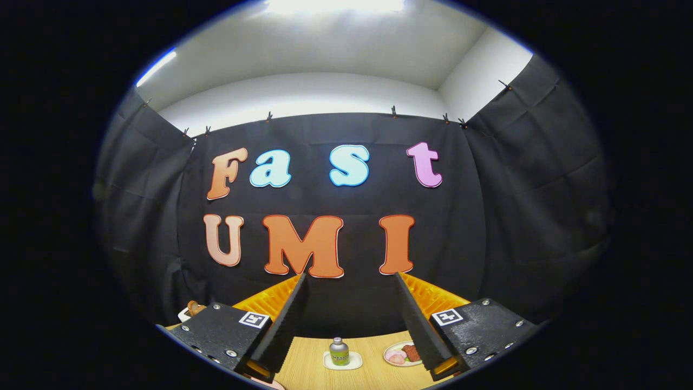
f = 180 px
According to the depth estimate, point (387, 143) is 863 mm from the camera.
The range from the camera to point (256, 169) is 794 mm.
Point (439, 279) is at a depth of 693 mm.
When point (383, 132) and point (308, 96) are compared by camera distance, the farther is point (308, 96).
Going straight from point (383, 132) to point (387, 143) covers 84 mm.
